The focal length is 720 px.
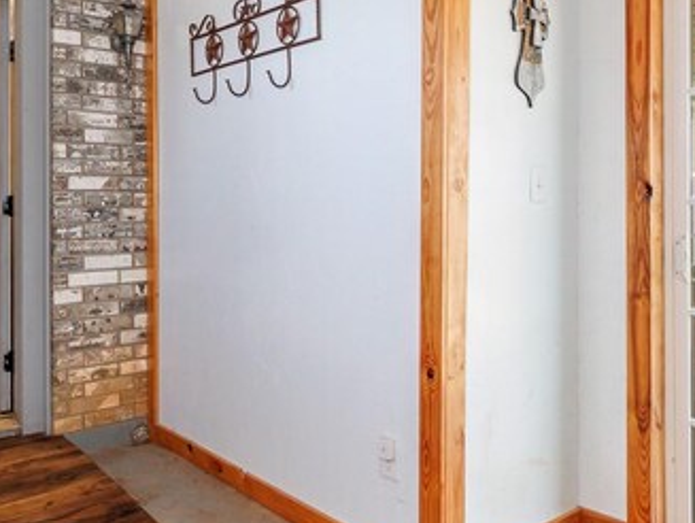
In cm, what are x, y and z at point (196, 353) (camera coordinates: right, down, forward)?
(-71, 42, 345)

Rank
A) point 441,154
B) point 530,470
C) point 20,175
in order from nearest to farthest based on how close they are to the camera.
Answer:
point 441,154
point 530,470
point 20,175

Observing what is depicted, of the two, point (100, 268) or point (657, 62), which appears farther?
point (100, 268)

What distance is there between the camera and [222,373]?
3.26 meters

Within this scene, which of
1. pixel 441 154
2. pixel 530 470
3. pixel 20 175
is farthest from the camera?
pixel 20 175

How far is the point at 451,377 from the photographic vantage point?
2.21 meters

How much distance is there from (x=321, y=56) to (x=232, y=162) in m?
0.74

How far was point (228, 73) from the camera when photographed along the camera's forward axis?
3098 mm

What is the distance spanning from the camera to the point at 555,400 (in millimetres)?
2610

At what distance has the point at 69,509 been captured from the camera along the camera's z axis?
2.94 m

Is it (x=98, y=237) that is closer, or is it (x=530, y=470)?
(x=530, y=470)

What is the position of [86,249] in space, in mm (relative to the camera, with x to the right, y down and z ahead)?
(-1306, -67, 3628)

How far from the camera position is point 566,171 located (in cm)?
258

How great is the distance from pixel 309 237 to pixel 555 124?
0.98 m

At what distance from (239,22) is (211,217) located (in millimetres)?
878

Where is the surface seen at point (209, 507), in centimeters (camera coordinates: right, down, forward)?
(-55, 97, 299)

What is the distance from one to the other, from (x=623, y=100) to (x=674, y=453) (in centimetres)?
122

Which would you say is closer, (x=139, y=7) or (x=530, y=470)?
(x=530, y=470)

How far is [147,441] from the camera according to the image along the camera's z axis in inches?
151

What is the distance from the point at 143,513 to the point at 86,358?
105 centimetres

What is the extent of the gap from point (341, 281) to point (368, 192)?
0.35 meters

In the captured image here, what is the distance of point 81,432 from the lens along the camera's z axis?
368cm

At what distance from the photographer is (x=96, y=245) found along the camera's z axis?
366 centimetres
